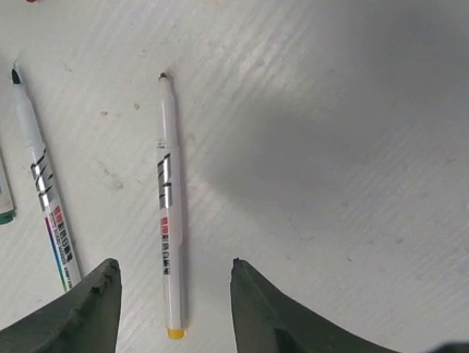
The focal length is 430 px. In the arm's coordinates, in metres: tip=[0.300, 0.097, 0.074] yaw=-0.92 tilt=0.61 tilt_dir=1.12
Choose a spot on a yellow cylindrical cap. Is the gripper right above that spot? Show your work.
Yellow cylindrical cap: pixel (177, 334)
Spot straight below the gripper: (213, 217)
Offset right in the picture ≈ -0.015 m
Offset up in the picture ≈ -0.065 m
Picture right, in the arm's axes = (cos(yaw), sin(yaw)) = (cos(-0.92), sin(-0.92)) = (0.606, -0.796)
Picture up, in the arm's axes = (-sin(yaw), cos(yaw)) = (0.796, 0.606)
Move = offset right × picture right + offset up × picture up = -0.015 × (0.606, -0.796) + (-0.065) × (0.796, 0.606) = (-0.061, -0.027) m
New position = tip + move = (0.300, 0.097) + (-0.061, -0.027) = (0.239, 0.070) m
Distance to move = √((-0.061)² + (-0.027)²) = 0.067 m
Lined up (within 0.02 m)? 0.067 ≥ 0.02, so no
